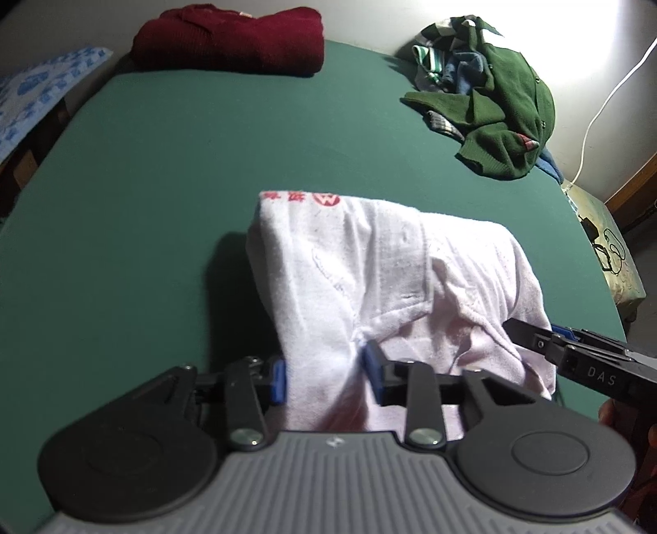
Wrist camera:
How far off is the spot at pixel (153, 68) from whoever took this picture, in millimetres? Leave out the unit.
291
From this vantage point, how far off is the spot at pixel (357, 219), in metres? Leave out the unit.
0.173
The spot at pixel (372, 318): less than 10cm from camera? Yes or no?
No.
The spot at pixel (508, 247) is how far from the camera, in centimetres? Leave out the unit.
21.9
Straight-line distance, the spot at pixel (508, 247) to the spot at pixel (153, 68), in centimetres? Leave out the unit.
47.0
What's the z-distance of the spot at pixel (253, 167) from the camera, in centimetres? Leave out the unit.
24.9
